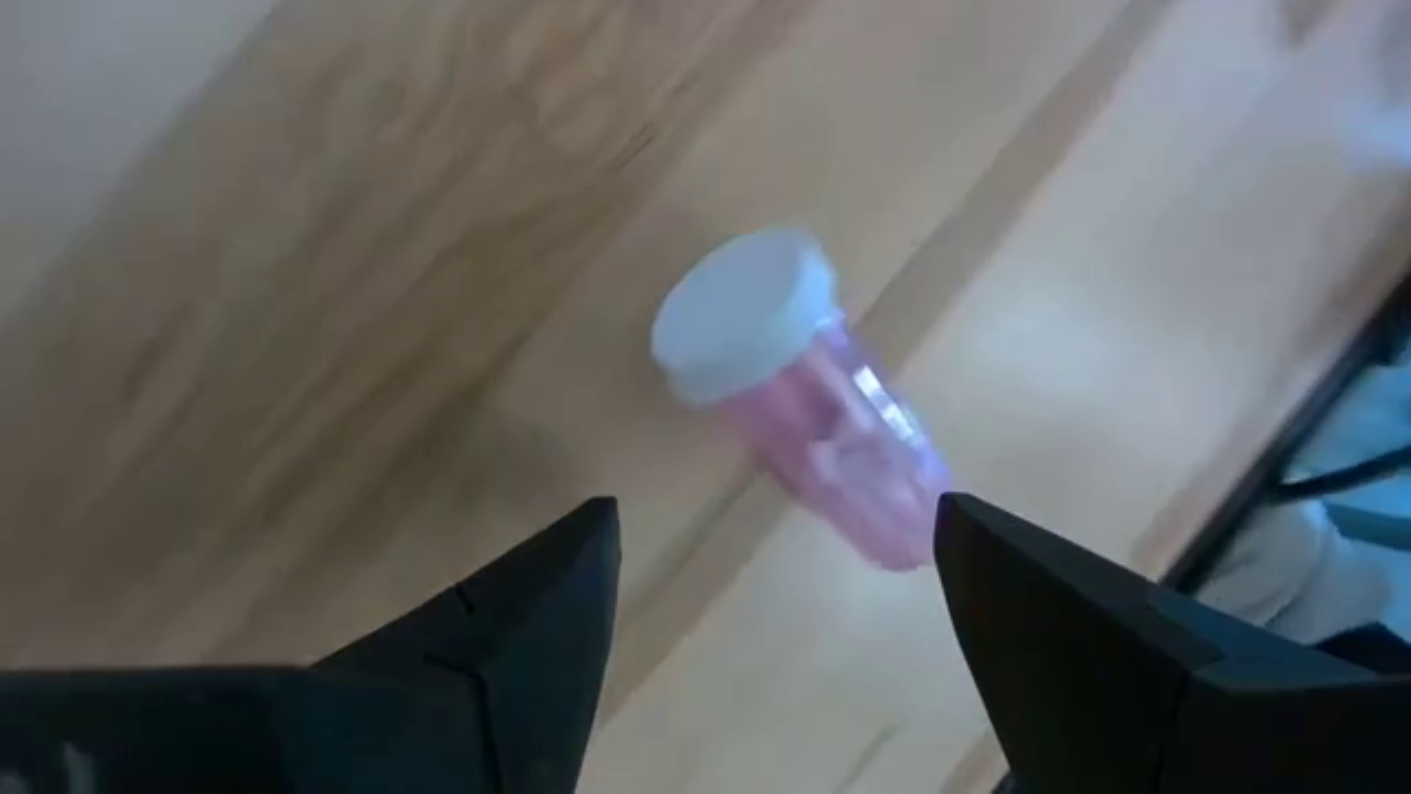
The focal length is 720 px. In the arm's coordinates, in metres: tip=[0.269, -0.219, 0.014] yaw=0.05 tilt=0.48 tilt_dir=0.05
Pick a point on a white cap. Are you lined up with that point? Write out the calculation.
White cap: pixel (746, 307)
Where the gripper would land: (719, 479)
Offset right in the image ~ -0.001 m
Offset up in the image ~ 0.033 m
Image right, in the arm's axes = (cos(yaw), sin(yaw)) = (cos(0.05), sin(0.05)) = (0.999, 0.050)
Image up, in the arm's axes = (-sin(yaw), cos(yaw)) = (-0.050, 0.999)
Move = offset right * image right + offset up * image up = -0.001 * (0.999, 0.050) + 0.033 * (-0.050, 0.999) = (-0.003, 0.033) m
Goal = tip + move = (0.269, -0.219) + (-0.003, 0.033) = (0.266, -0.186) m
Length of the move = sqrt((-0.003)**2 + 0.033**2) = 0.033 m
Lined up (within 0.02 m)? 0.033 >= 0.02, so no
